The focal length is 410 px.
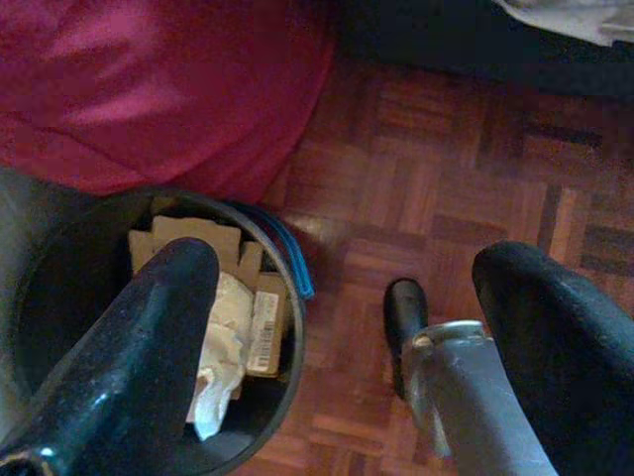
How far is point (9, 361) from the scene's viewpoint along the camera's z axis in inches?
16.38

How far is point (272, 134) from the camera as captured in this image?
56.7cm

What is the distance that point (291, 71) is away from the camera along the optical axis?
0.533 m

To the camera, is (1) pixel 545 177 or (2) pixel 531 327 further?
(1) pixel 545 177

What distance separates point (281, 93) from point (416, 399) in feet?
1.325

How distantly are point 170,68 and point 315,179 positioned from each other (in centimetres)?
36.2

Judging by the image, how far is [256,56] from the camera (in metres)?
0.446

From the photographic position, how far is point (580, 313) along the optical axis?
67 mm

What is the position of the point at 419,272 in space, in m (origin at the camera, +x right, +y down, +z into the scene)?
(0.165, 0.058, 0.664)

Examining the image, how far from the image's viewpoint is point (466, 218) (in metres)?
0.662

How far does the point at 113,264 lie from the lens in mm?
502

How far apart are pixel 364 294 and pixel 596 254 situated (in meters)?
0.385

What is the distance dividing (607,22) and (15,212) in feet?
2.177

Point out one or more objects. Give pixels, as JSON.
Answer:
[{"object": "black waste bin", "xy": [287, 368]}]

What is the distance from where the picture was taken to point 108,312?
0.220 feet

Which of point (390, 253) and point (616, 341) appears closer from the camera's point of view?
point (616, 341)

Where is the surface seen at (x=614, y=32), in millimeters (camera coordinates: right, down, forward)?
(337, -234, 456)

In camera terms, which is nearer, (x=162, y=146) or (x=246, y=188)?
(x=162, y=146)
